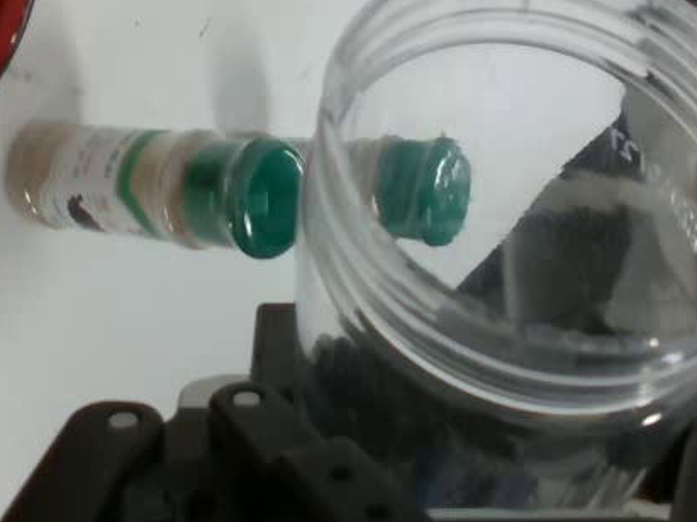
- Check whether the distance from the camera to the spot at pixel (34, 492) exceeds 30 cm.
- No.
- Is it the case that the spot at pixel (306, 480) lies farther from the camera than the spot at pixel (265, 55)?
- No.
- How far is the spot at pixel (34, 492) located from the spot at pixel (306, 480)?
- About 3.3 cm.
